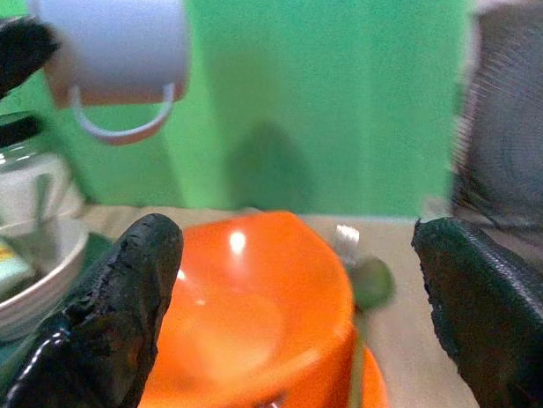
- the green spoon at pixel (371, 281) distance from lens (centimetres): 31.8
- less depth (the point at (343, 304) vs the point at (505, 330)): point at (505, 330)
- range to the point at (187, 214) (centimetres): 47.3
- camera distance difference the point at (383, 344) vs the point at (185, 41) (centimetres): 6.4
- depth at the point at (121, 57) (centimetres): 19.2
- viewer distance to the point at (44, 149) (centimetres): 46.9
